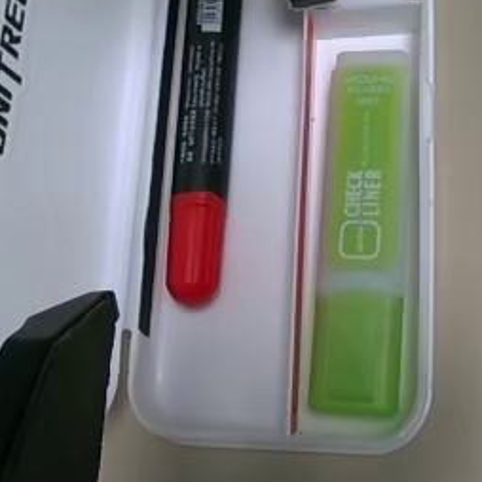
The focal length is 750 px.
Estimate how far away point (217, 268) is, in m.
0.230
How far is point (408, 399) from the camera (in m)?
0.213
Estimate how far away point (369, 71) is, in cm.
23.6
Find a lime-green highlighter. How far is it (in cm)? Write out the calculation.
Pixel: (367, 259)
Edges: (353, 416), (382, 51)
Size in the image = √((382 - 353)² + (416 - 51)²) = 366 px
True size ≈ 11.5 cm
Depth = focal length · true size / size in the image = 750 · 11.5 / 366 = 23.6 cm
